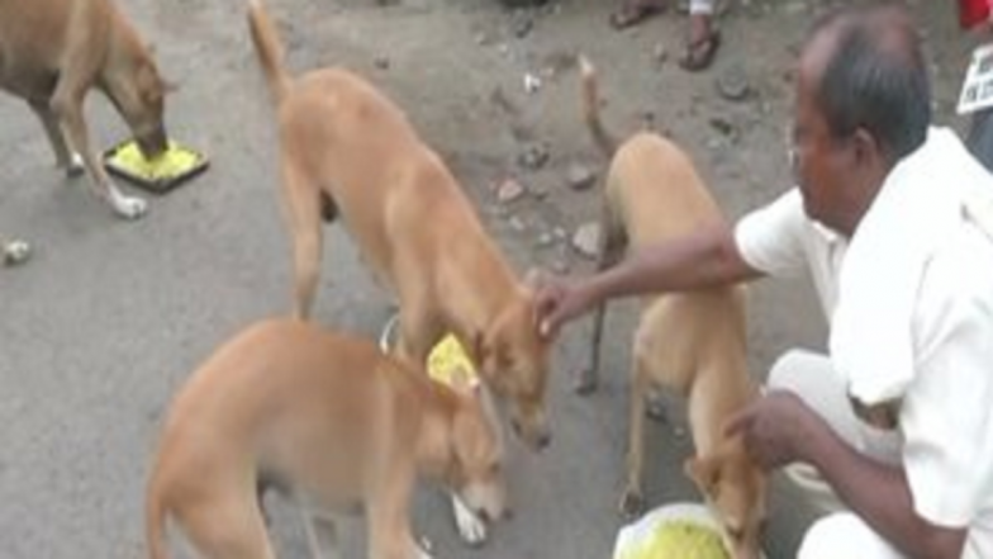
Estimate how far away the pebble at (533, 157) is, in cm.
573.4
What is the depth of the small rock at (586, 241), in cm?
531.2
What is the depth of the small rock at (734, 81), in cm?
604.3
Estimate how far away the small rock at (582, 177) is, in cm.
559.8
